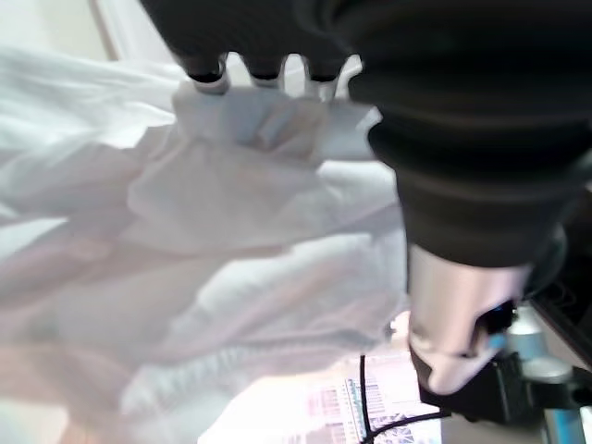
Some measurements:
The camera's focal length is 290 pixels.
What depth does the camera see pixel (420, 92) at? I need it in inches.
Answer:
Around 2.0 inches
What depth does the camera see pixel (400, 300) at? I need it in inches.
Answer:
Around 6.7 inches
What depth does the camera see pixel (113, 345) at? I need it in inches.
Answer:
Around 5.6 inches
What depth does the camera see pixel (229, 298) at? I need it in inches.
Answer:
Around 5.0 inches
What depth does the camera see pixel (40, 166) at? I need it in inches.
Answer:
Around 4.8 inches
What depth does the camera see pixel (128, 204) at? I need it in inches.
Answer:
Around 4.5 inches
